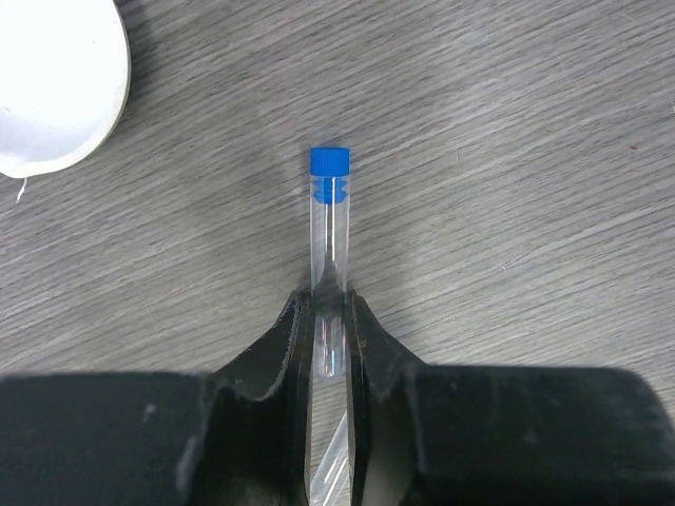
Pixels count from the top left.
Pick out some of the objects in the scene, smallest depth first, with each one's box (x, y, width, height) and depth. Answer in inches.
1. white bowl: [0, 0, 131, 178]; 4.7 in
2. clear plastic tube: [310, 411, 39, 95]; 6.9 in

